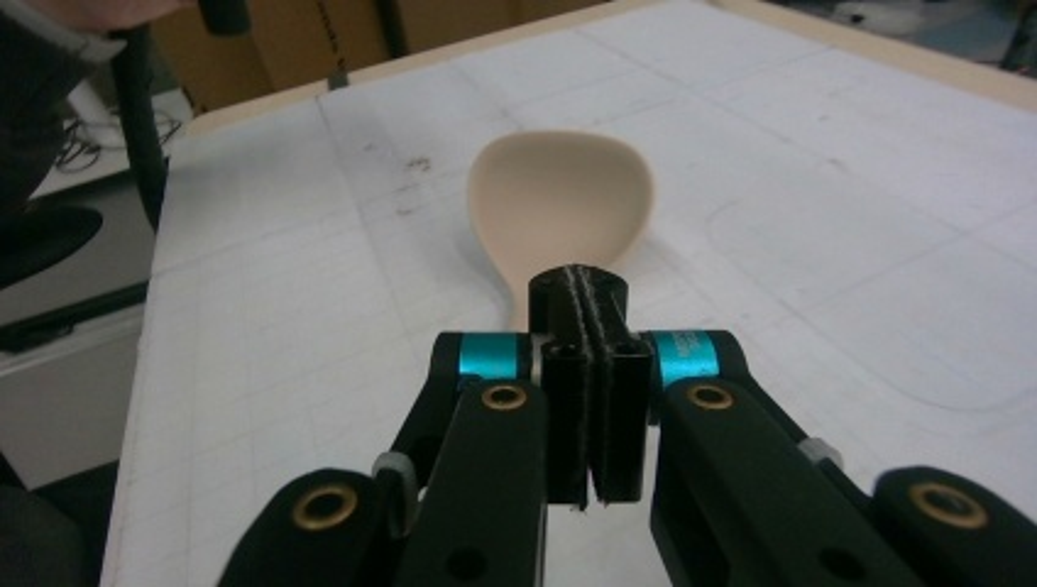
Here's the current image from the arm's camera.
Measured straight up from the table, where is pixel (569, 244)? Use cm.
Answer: 1.5 cm.
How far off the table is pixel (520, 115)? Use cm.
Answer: 0.0 cm.
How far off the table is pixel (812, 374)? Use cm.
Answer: 0.0 cm.
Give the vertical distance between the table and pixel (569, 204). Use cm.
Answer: 3.0 cm.
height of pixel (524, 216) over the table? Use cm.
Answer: 2.6 cm.
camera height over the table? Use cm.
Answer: 17.1 cm.
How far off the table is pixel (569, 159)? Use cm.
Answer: 5.0 cm.
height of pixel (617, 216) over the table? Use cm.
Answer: 2.9 cm.
